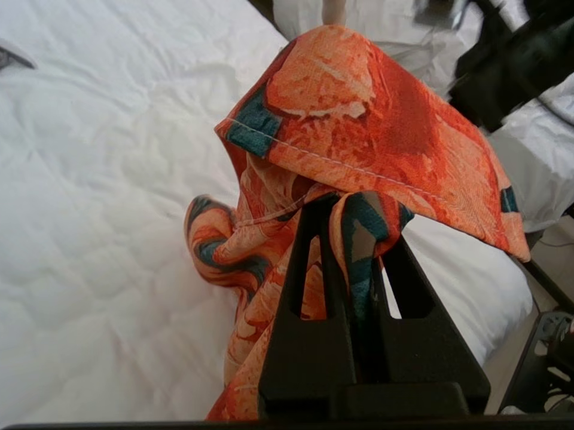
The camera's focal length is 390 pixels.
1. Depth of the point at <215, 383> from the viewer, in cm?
It's roughly 45.1 cm from the lens.
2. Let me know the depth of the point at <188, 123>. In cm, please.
I'd say 65.0 cm.
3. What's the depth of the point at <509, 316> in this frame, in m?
Estimated at 0.620 m.
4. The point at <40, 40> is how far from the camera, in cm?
Roughly 66.4 cm.
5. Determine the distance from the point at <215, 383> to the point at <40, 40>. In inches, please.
approx 24.4 in
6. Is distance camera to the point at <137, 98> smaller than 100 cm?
yes
